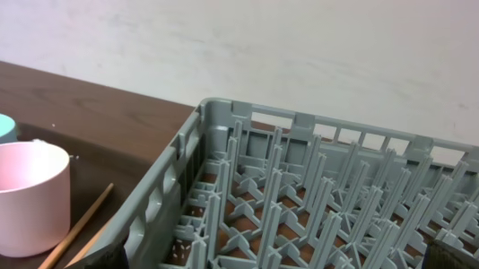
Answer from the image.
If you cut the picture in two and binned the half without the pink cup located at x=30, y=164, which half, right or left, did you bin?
right

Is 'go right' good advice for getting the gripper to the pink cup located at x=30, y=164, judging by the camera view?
no

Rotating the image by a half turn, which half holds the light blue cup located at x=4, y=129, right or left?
right

